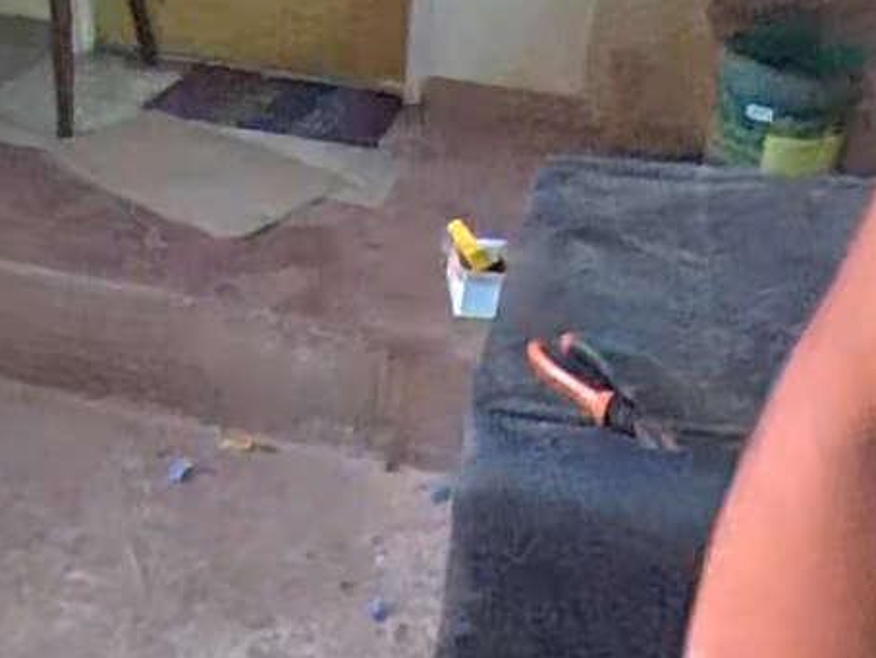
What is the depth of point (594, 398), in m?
0.93
